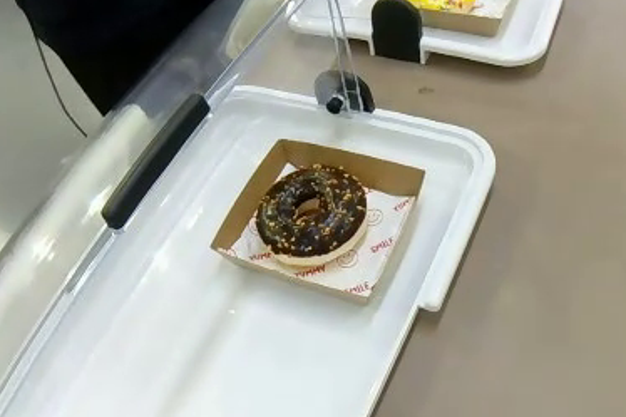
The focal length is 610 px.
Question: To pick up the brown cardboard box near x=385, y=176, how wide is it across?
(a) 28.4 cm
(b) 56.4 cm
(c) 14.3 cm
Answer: c

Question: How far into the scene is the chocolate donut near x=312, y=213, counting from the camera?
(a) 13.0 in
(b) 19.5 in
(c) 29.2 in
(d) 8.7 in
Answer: b

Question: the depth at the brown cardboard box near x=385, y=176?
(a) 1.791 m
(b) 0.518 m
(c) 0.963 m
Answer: b

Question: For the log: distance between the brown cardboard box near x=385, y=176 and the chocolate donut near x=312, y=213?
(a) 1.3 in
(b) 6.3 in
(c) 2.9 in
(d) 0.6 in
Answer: c

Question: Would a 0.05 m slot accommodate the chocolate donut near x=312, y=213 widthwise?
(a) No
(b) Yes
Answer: a

